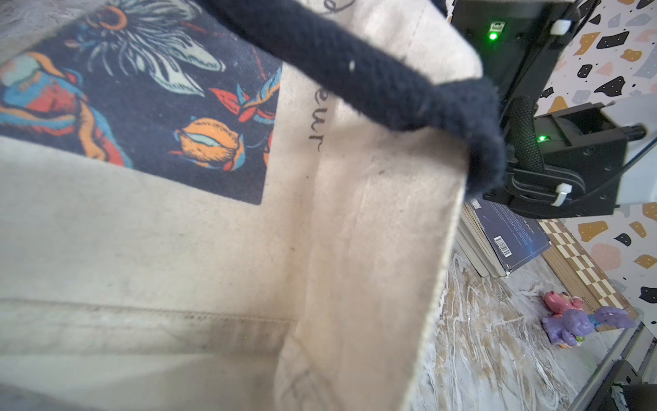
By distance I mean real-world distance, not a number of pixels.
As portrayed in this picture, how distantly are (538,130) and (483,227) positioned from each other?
0.699ft

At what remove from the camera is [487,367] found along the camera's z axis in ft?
0.91

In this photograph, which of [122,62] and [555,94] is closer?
[122,62]

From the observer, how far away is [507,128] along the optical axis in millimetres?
170

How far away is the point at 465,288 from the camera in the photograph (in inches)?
13.05

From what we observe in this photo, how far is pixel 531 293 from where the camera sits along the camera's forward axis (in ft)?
1.30

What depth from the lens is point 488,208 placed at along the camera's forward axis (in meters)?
0.40

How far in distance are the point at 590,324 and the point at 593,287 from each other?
0.18m

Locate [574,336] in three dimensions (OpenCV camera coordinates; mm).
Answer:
(362, 165, 334)

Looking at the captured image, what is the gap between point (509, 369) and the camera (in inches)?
11.40

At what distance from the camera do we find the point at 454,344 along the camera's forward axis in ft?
0.90

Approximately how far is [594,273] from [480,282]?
330 mm

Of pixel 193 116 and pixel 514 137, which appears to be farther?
pixel 514 137

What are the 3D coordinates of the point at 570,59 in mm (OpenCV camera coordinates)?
(610, -359, 574)

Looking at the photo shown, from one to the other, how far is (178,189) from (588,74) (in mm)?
880

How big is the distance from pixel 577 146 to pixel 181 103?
23.6 cm

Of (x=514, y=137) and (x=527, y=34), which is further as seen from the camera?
(x=514, y=137)

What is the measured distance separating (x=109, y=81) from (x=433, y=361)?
0.33 m

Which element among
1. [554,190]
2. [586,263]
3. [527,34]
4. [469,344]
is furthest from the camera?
[586,263]

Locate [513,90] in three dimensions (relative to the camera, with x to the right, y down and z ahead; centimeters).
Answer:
(12.4, -7.6, 15.2)

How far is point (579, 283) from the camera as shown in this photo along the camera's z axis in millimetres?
432

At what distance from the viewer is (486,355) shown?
0.28 m

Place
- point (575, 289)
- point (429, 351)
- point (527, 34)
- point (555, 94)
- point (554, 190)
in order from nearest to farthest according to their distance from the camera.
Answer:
point (527, 34) < point (554, 190) < point (429, 351) < point (575, 289) < point (555, 94)
